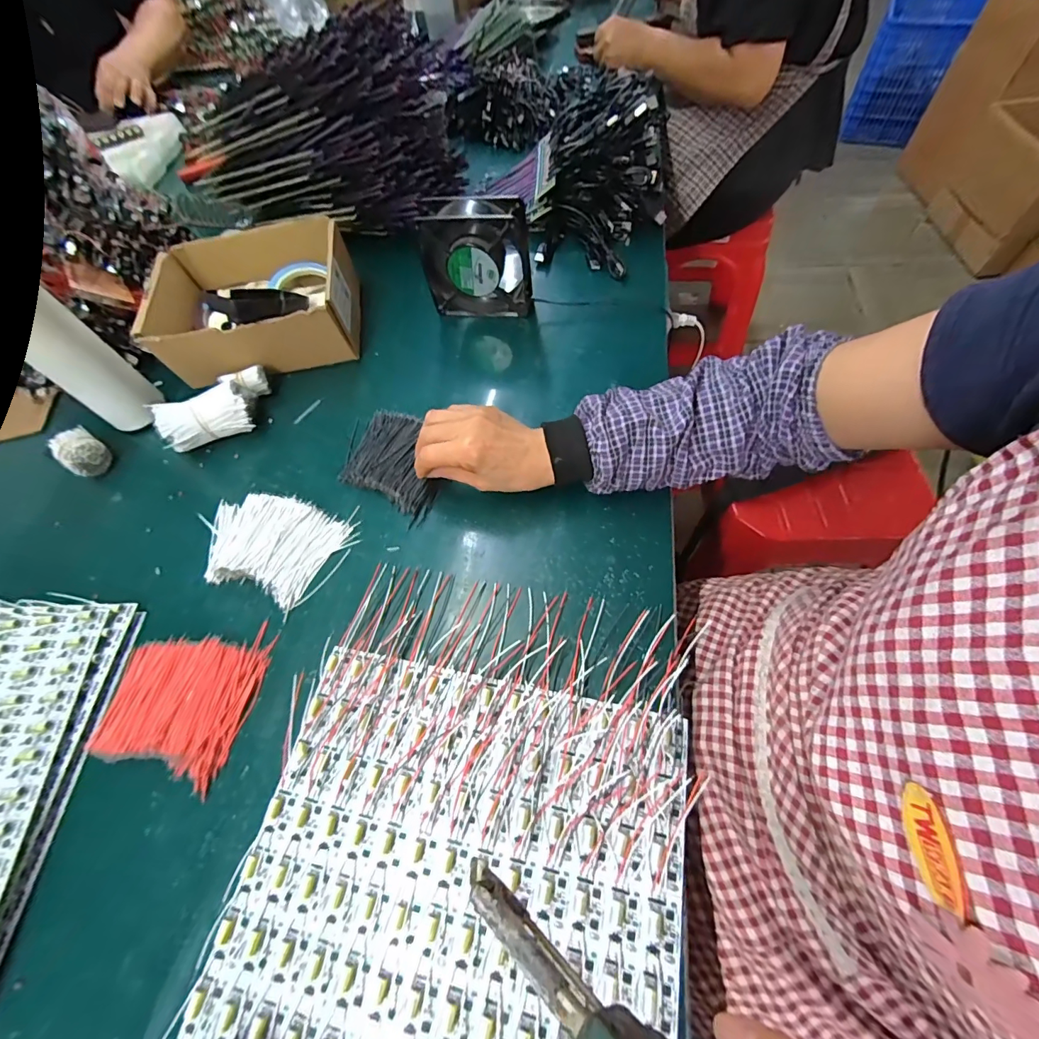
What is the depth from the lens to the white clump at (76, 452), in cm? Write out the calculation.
Edges: (56, 434), (106, 473)
Physical size across the view ≈ 7.1 cm
Size in the image = √((106 − 56)² + (473 − 434)²) = 63 px
Focal length ≈ 440 px
Distance = focal length × physical size ÷ size in the image = 440 × 7.1 ÷ 63 = 49.6 cm
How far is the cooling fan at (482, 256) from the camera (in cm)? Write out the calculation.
Edges: (474, 196), (474, 317)
Physical size across the view ≈ 14.3 cm
Size in the image = 317 − 196 = 121 px
Distance = focal length × physical size ÷ size in the image = 440 × 14.3 ÷ 121 = 52.0 cm
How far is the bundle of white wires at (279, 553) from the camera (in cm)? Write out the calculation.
Edges: (203, 520), (322, 568)
Physical size across the view ≈ 12.3 cm
Size in the image = √((322 − 203)² + (568 − 520)²) = 128 px
Distance = focal length × physical size ÷ size in the image = 440 × 12.3 ÷ 128 = 42.3 cm
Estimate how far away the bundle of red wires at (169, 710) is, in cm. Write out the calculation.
Edges: (266, 621), (188, 779)
Physical size across the view ≈ 14.6 cm
Size in the image = √((266 − 188)² + (779 − 621)²) = 176 px
Distance = focal length × physical size ÷ size in the image = 440 × 14.6 ÷ 176 = 36.5 cm
